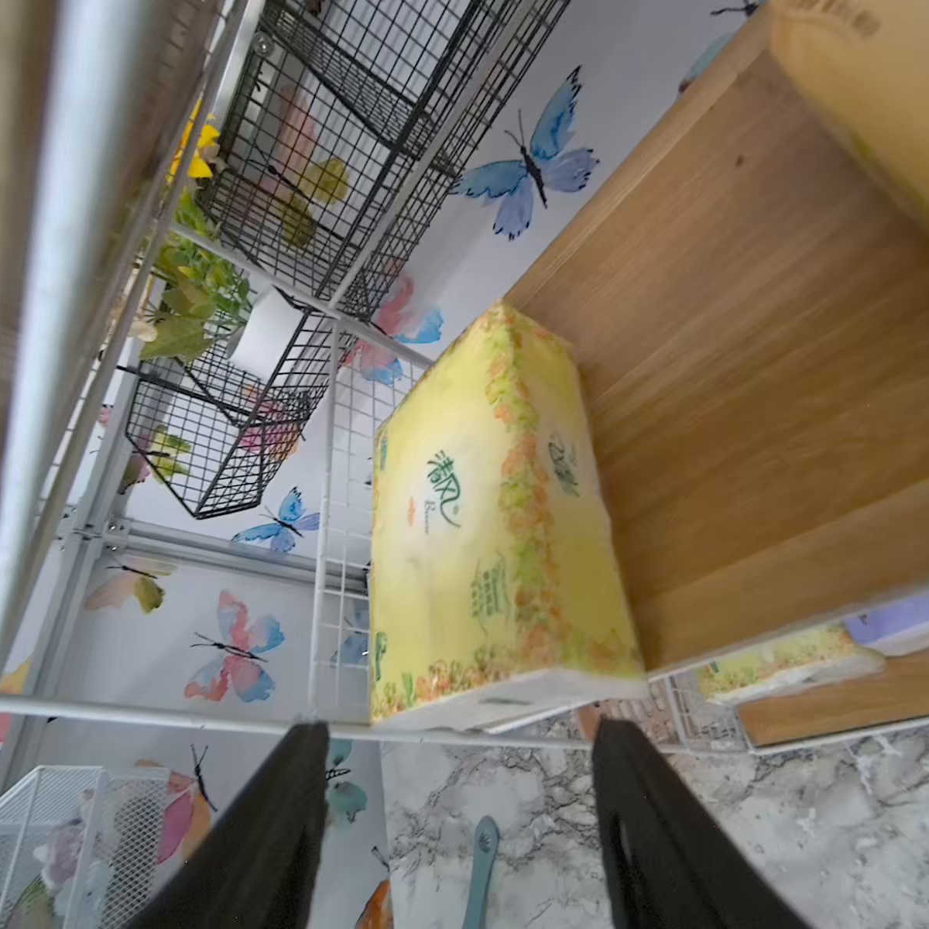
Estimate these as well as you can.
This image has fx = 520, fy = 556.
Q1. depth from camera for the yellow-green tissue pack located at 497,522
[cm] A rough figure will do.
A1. 15 cm

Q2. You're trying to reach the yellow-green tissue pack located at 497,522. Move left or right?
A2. right

